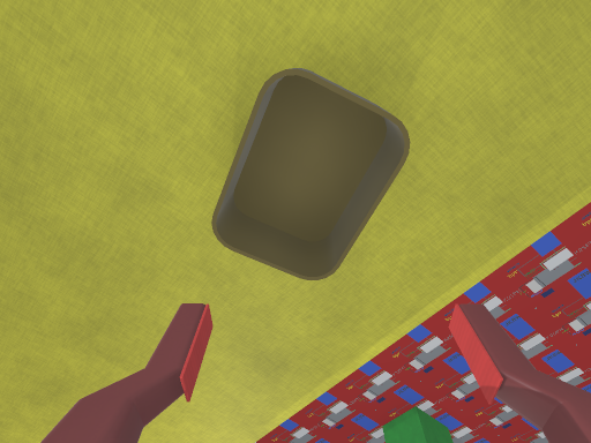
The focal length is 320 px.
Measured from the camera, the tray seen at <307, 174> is 214 millimeters away.
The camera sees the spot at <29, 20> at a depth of 185 millimeters.
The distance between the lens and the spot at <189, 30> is 183 millimeters.
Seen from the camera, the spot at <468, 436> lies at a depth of 1507 millimeters.
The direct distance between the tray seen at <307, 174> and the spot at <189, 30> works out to 108 millimeters.
